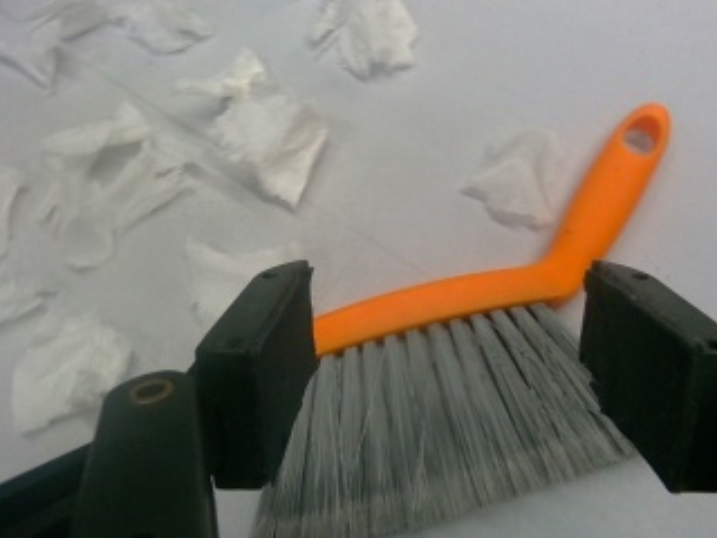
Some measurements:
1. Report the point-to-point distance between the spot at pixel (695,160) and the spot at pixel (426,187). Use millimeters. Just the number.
126
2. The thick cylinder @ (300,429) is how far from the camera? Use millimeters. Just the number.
not in this picture
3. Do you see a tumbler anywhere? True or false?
false
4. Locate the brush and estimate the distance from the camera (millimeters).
(491,297), 175 mm
